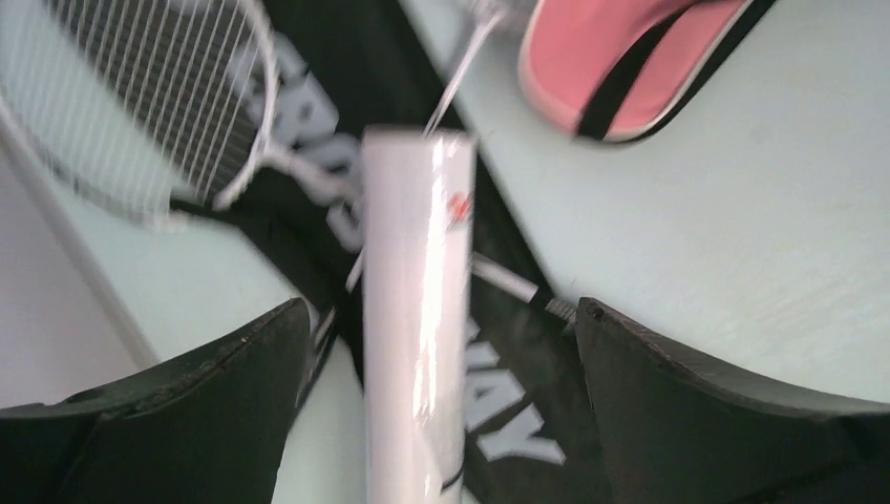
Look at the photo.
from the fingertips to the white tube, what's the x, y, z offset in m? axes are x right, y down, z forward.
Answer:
-0.014, -0.064, 0.092
